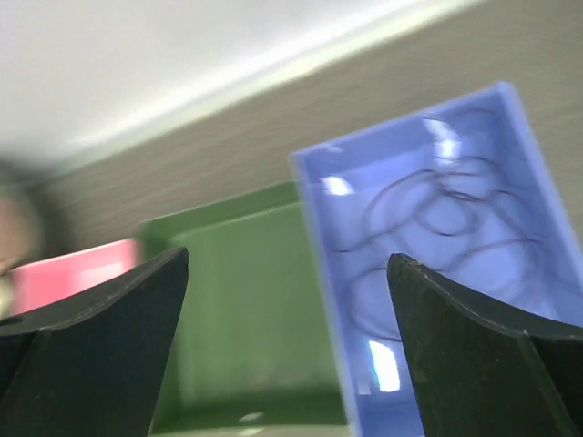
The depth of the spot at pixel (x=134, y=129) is 47 centimetres.
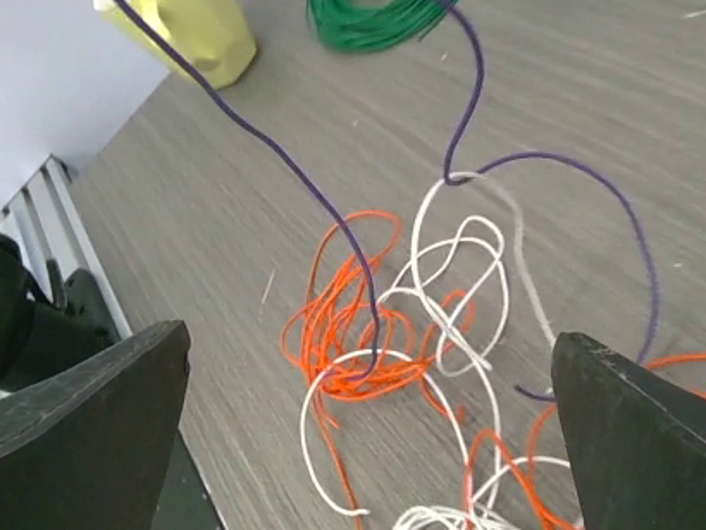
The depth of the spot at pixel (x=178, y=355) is 14 centimetres.
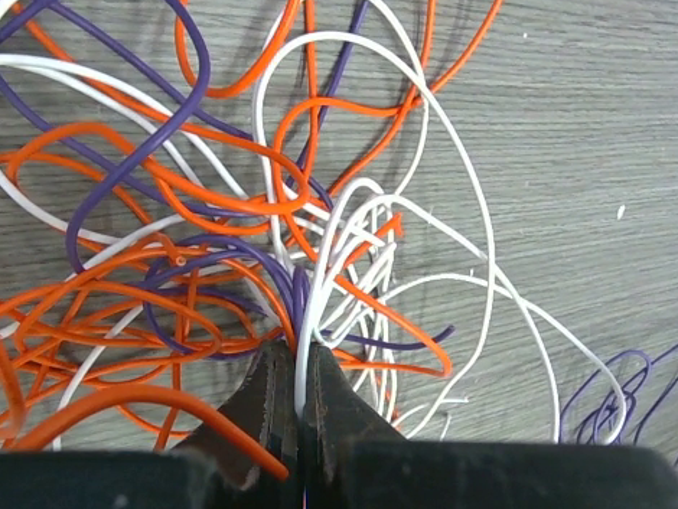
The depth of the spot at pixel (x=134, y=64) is 12 centimetres.
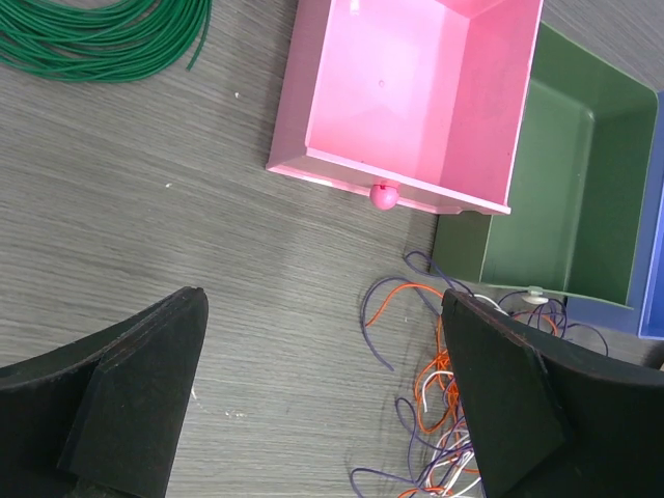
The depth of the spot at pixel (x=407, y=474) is 34 centimetres.
